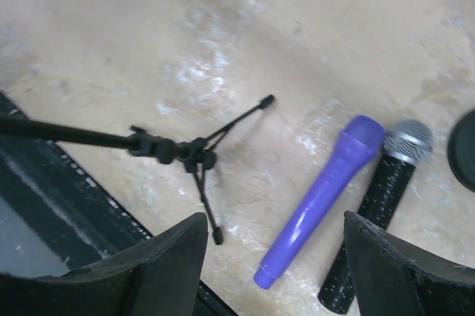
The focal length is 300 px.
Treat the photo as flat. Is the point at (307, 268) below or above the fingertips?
below
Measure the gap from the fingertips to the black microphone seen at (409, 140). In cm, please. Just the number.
22.0
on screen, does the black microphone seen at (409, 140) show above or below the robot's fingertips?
above
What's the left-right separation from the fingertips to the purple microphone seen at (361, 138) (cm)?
right by 9.1
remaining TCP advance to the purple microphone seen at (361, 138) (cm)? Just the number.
15.9
